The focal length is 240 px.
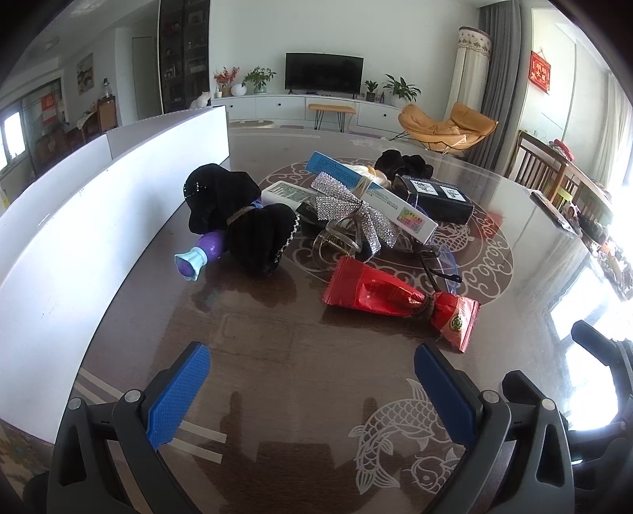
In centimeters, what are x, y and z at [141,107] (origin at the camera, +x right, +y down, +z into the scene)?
(-293.5, -290.6, 269.3)

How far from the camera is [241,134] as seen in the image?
50.7 cm

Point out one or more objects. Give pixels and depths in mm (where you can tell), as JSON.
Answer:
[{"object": "purple toy", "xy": [200, 255], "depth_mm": 172}, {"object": "red foil packet", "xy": [396, 301], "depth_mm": 164}, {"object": "black box", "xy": [439, 198], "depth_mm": 257}, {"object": "blue-and-white box", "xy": [376, 198], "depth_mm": 205}, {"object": "long white bin", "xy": [79, 222]}, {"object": "black velvet bow", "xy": [241, 222], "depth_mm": 177}]

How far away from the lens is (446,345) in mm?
160

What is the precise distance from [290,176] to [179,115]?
220 millimetres

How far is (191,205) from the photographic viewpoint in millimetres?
185

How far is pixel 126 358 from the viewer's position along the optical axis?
0.14 meters

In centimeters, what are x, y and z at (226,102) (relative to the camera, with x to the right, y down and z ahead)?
(-101.8, -209.7, 229.8)

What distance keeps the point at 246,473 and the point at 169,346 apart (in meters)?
0.10

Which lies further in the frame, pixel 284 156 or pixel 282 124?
pixel 282 124

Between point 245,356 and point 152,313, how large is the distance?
0.291 feet

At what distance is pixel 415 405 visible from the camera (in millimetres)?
130

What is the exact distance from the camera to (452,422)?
63 mm

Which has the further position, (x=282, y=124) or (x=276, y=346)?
(x=282, y=124)

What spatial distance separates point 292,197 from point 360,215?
97 millimetres

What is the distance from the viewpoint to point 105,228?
0.480ft

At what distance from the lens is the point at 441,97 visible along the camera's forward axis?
6.535ft

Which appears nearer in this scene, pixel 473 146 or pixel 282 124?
pixel 473 146
